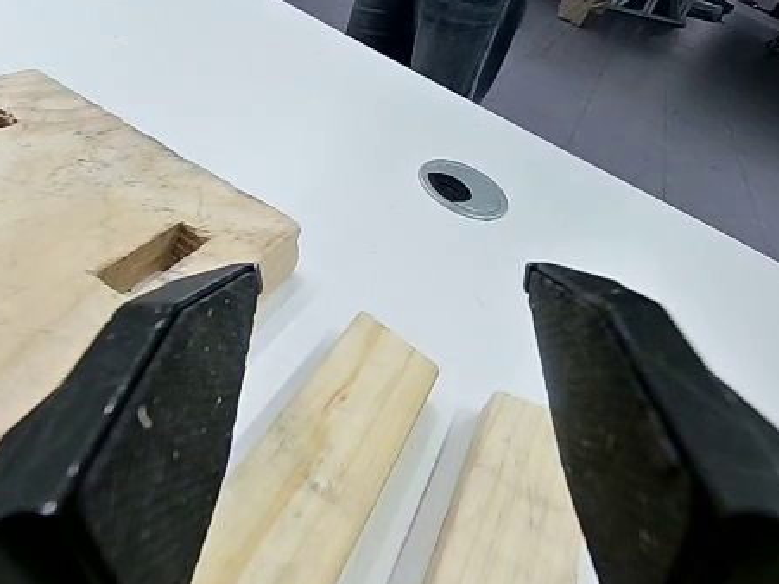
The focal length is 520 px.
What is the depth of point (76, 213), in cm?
17.2
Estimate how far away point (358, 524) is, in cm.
13.3
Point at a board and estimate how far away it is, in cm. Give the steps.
Pixel: (294, 503)
Endpoints: (248, 456), (367, 515)
Span in the image = √((367 - 248)² + (515 - 456)²) = 133 px
Actual span ≈ 3.4 cm
Distance from the camera = focal length · actual span / span in the image = 520 · 3.4 / 133 = 13.3 cm
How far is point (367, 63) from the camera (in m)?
0.42
